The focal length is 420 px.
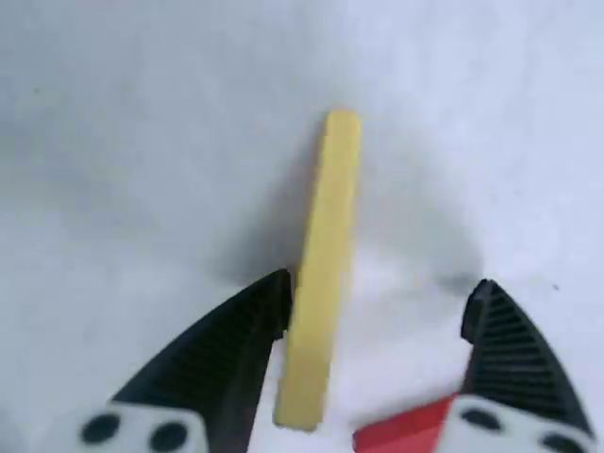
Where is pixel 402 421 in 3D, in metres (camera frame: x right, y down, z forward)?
(0.030, 0.063, 0.139)

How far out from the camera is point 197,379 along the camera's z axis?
88 mm

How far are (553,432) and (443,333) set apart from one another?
0.054 m

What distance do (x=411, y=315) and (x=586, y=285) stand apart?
50 mm

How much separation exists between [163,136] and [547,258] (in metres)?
0.107

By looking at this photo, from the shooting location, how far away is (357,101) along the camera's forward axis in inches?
3.97

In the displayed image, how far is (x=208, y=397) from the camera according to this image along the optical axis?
3.31 inches

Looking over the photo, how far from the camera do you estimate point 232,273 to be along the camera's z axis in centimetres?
12.0

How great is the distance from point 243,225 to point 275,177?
1.6 centimetres

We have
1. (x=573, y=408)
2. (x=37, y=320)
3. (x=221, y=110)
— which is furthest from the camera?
(x=37, y=320)

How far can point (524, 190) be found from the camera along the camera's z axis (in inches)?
4.33

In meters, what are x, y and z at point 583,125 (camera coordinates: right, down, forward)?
(0.066, -0.024, 0.103)

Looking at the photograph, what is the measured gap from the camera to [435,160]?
107mm

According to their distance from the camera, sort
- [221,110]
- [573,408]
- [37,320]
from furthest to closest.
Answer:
[37,320]
[221,110]
[573,408]

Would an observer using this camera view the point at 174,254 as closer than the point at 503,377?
No

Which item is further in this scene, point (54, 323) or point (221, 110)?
point (54, 323)

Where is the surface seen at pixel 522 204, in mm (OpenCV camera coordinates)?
(55, -6, 112)

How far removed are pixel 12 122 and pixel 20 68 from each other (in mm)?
13

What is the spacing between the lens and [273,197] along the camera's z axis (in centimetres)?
11.1

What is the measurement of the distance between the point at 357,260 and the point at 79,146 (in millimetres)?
77

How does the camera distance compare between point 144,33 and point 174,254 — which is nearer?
point 144,33

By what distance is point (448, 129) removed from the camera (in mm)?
104

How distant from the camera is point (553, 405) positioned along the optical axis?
81 millimetres
